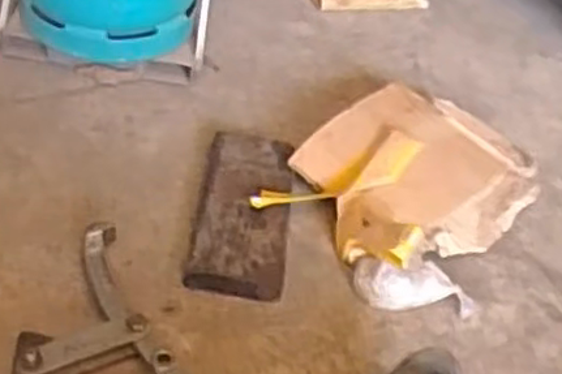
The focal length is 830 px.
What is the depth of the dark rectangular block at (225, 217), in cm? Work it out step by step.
Edges: (259, 135), (230, 296)
Physical span ≈ 22.5 cm
Span in pixels = √((259 - 230)² + (296 - 135)²) = 164 px
Distance = focal length × physical span / span in pixels = 830 × 22.5 / 164 = 113.9 cm
